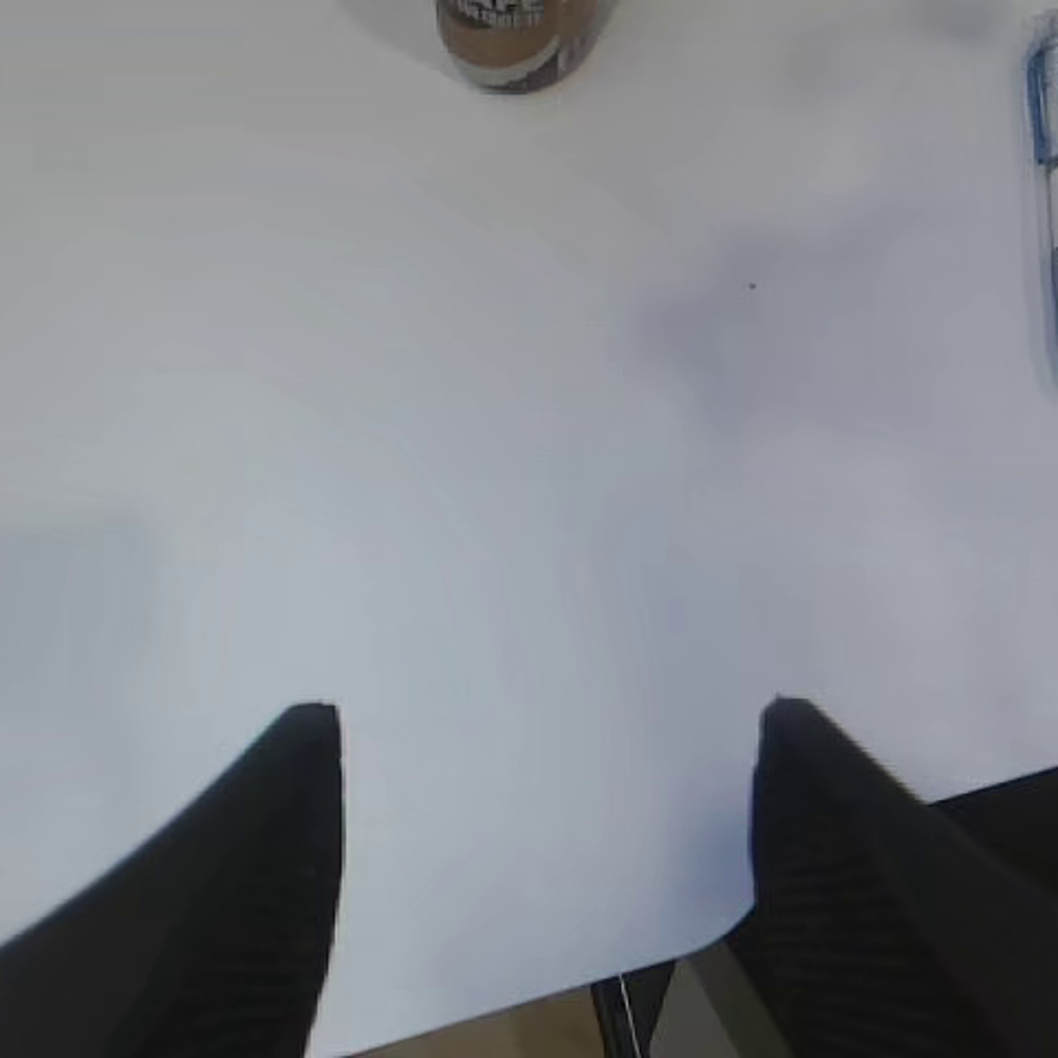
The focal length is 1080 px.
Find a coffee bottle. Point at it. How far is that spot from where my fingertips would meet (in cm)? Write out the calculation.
Where the fingertips would meet: pixel (549, 779), depth ≈ 12.0 cm
Coffee bottle: pixel (514, 45), depth ≈ 37.3 cm
Forward = object depth - fingertip depth = 37.3 - 12.0 = 25.3 cm
Right of the fingertips ≈ -0.7 cm
Down from the fingertips ≈ -18.5 cm
Distance = √(forward² + right² + down²) = √(25.3² + (-0.7)² + (-18.5)²) = 31.4 cm
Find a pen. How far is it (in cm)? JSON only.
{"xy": [1052, 65], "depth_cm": 40.5}
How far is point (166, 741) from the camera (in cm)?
37.4
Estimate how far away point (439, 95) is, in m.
0.41
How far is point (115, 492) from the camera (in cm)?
38.7
